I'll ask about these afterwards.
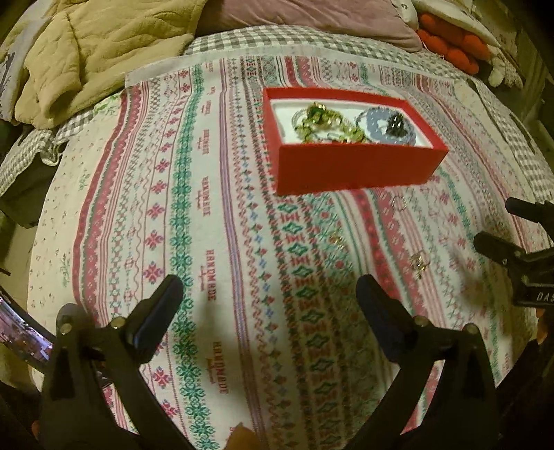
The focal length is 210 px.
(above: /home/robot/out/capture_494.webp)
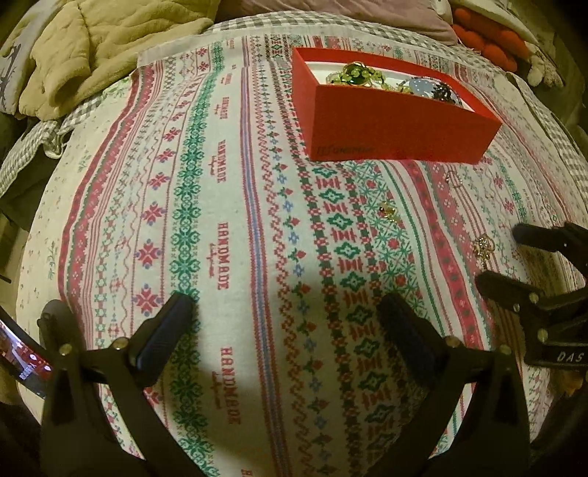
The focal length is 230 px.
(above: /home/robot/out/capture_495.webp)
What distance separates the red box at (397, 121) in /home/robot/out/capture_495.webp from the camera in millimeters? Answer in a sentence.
The distance between the lens and the red box at (397, 121) in /home/robot/out/capture_495.webp is 122mm.
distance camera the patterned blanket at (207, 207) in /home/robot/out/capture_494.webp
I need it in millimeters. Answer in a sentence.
In camera coordinates, the patterned blanket at (207, 207) in /home/robot/out/capture_494.webp has a depth of 179mm.
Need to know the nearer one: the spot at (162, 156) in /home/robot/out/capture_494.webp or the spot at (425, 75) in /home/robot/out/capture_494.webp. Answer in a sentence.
Out of the spot at (162, 156) in /home/robot/out/capture_494.webp and the spot at (425, 75) in /home/robot/out/capture_494.webp, closest to the camera is the spot at (162, 156) in /home/robot/out/capture_494.webp.
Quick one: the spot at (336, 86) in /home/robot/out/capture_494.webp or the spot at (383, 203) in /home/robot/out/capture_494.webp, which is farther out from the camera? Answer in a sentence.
Between the spot at (383, 203) in /home/robot/out/capture_494.webp and the spot at (336, 86) in /home/robot/out/capture_494.webp, the object deeper in the scene is the spot at (336, 86) in /home/robot/out/capture_494.webp.
